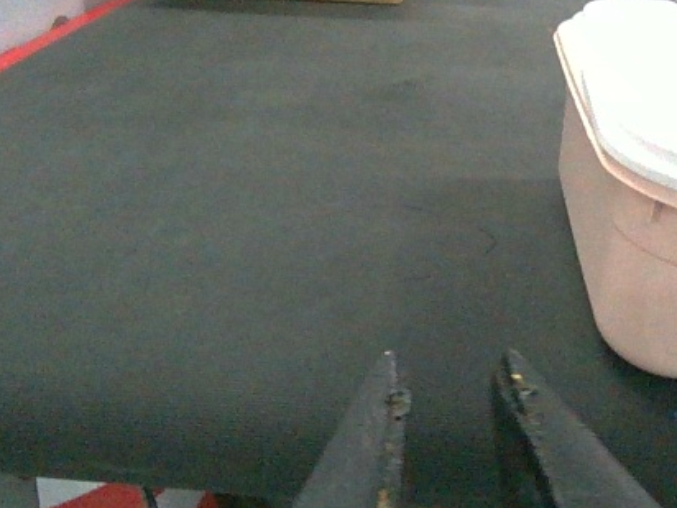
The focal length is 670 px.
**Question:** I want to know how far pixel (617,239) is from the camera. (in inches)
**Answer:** 14.2 inches

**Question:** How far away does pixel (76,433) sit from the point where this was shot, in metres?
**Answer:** 0.410 metres

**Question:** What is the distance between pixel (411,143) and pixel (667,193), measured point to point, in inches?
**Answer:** 16.4 inches

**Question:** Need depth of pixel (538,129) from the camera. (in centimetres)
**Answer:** 72.7 centimetres

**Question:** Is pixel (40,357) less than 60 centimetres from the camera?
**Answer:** yes

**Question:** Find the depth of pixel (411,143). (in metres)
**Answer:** 0.698 metres

